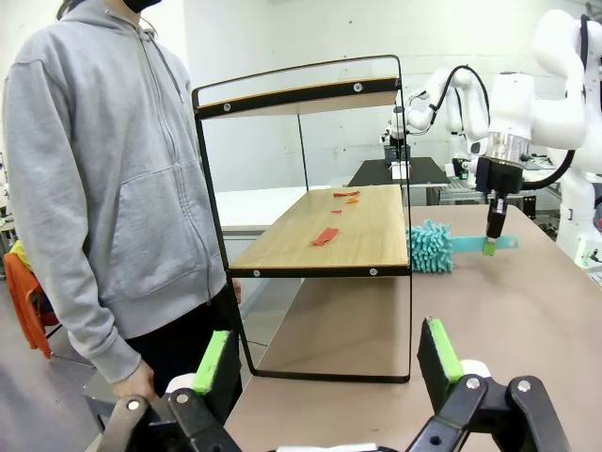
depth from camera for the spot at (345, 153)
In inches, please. Its depth is about 139.5 in.
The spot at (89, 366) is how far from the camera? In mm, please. 1698 mm.
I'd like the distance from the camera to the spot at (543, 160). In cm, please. Somewhere near 215.8 cm.
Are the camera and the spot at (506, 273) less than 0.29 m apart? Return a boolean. False
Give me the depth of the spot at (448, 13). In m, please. 2.775 m or so.
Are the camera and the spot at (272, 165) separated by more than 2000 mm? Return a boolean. True
